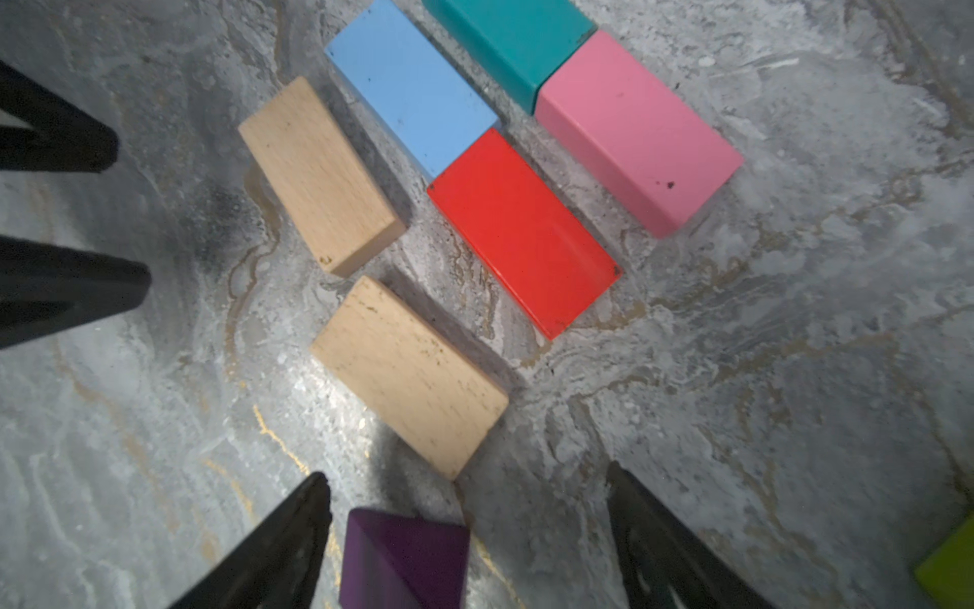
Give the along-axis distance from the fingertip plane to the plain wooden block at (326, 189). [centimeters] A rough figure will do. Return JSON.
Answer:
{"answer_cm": 5}
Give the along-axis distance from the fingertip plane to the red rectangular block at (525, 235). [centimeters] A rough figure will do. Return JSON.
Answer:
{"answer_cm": 4}
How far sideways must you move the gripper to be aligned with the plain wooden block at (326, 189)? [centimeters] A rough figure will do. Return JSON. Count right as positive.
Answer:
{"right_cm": -5}
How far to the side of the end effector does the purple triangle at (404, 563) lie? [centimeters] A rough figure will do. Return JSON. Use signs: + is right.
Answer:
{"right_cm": -2}
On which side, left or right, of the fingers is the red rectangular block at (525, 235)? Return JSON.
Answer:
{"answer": "right"}
